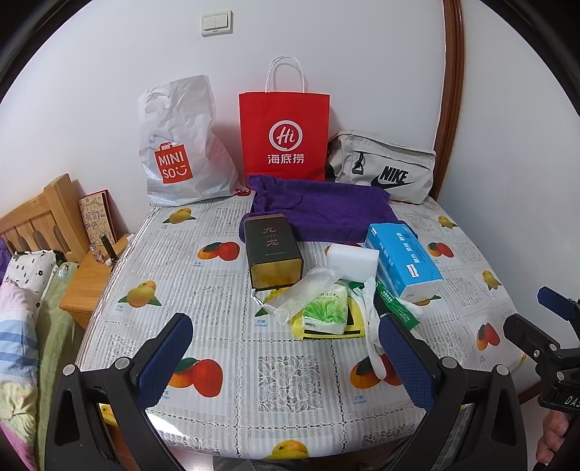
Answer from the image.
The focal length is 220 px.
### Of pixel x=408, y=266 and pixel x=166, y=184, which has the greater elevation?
Pixel x=166, y=184

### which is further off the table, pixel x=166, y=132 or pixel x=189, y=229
Pixel x=166, y=132

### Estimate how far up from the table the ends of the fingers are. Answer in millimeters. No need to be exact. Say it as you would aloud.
One hundred seventy millimetres

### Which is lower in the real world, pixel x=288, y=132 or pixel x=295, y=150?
Pixel x=295, y=150

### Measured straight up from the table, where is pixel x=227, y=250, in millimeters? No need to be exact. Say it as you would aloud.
Zero millimetres

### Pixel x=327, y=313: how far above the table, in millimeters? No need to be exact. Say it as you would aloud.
Fifty-five millimetres

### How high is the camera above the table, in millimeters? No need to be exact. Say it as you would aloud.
Two hundred eighty-three millimetres

